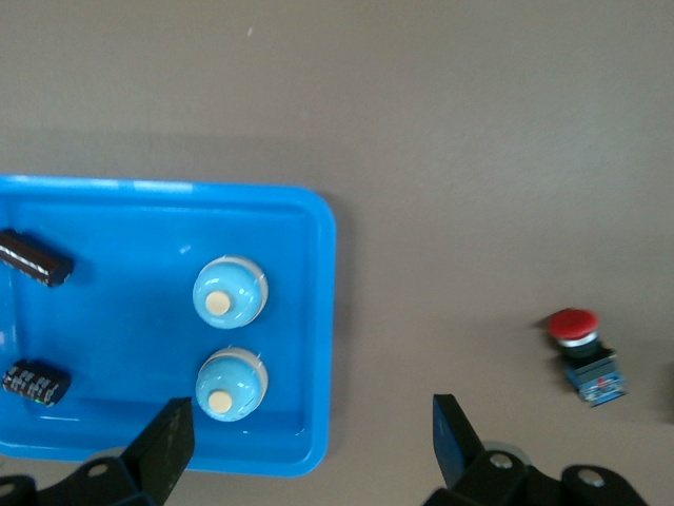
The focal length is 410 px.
**If I drew a straight line from the bells at (x=230, y=294) to the red pushbutton at (x=581, y=342), how long would it be? Measure in millimeters. Roughly is fine. Leave out the unit.**
293

**How wide is the bells at (x=230, y=294) where the fingers would close on it? Measure in millimeters. Roughly is fine. Leave out the unit.**
62

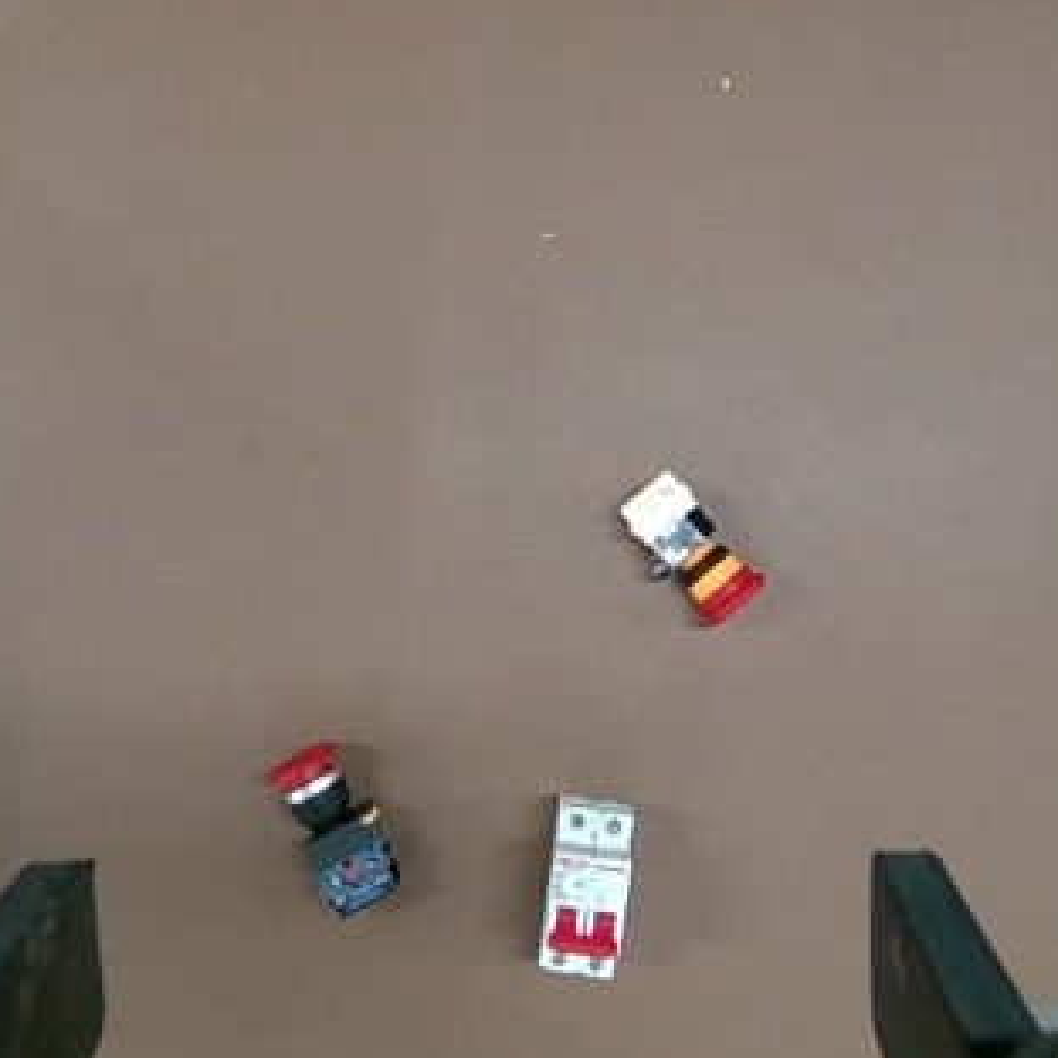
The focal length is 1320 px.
**How wide is the breaker at (x=588, y=886) where the fingers would close on it? Measure in millimeters. Roughly is fine. Leave out the unit.**
37

